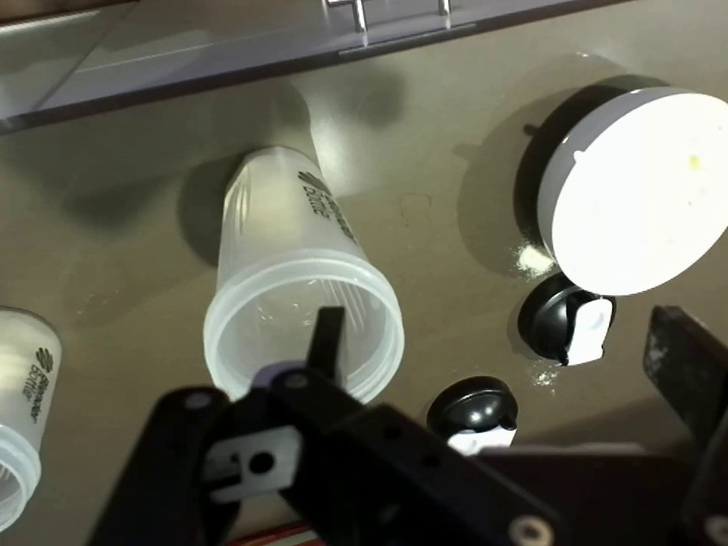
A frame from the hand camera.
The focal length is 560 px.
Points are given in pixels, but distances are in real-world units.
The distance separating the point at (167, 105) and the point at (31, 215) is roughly 119 millimeters.
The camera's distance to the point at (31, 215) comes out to 382 millimeters.
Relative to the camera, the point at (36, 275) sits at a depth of 405 millimeters.
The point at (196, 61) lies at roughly 383 millimeters from the camera.
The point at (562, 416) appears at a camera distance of 622 millimeters.
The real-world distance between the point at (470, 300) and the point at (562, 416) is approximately 224 millimeters.
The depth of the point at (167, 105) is 363 millimeters.
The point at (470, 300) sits 503 millimeters from the camera.
